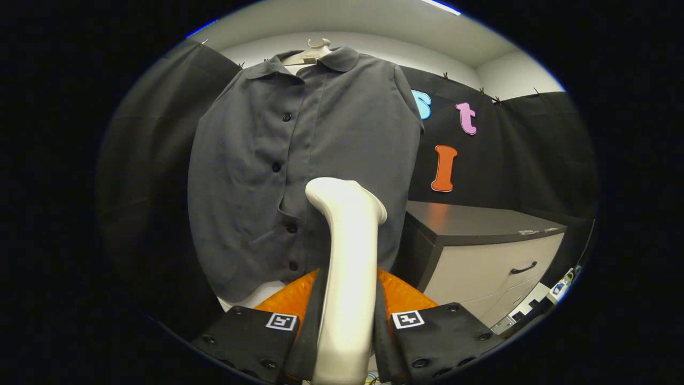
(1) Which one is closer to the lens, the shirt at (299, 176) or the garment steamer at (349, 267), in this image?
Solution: garment steamer
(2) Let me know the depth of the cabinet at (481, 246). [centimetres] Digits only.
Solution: 22.3
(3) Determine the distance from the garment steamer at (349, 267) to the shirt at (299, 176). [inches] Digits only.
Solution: 7.7
